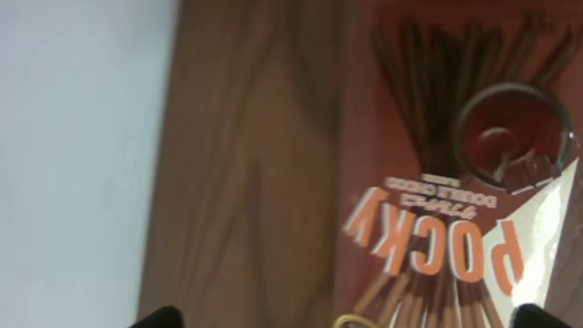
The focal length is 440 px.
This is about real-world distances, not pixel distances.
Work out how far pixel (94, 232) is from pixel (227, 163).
around 10.4 centimeters
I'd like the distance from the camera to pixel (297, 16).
around 17.9 centimeters
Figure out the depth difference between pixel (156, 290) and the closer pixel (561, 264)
around 14.8 centimeters
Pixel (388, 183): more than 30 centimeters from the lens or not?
no
